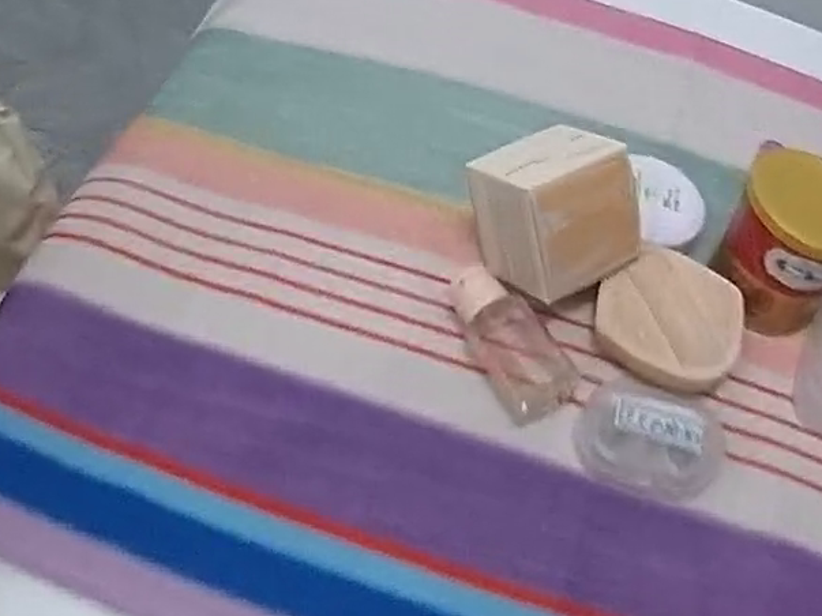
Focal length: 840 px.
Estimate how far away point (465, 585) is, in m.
0.288
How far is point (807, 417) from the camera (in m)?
0.322
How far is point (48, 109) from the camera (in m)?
1.062
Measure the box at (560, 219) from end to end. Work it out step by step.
Physical span: about 6.5 cm
Endpoints: (528, 136), (587, 287)
Apparent span = sqrt((587 - 528)^2 + (287 - 136)^2) = 162 px
